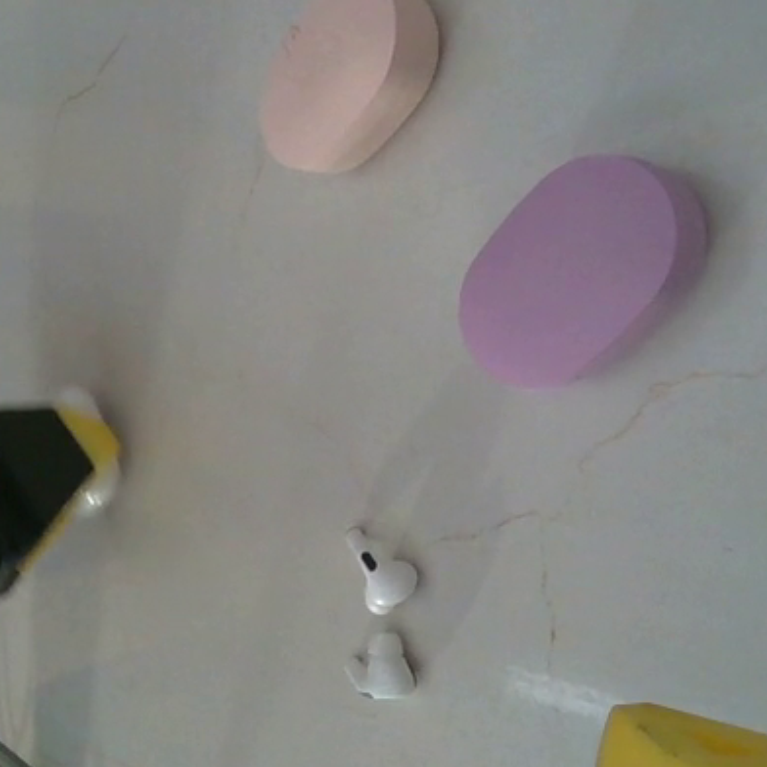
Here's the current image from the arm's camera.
Query: The charging case at (355, 65) is the goal: which vertical direction on screen gets the earbud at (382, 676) there?
Result: up
Query: Which way do you shift the gripper sideways to narrow the gap between it and the charging case at (355, 65)?
Result: right
Query: Right or left — which way should the gripper go to back away from the earbud?
Result: left
